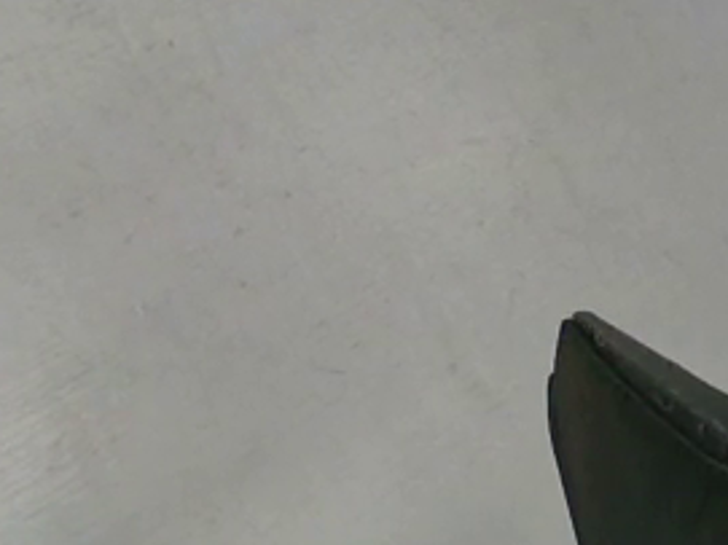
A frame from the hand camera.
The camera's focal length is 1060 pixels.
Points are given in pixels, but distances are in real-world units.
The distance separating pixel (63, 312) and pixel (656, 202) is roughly 24.4cm.
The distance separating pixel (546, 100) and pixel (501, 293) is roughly 9.0cm.
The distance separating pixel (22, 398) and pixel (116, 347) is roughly 3.5cm.
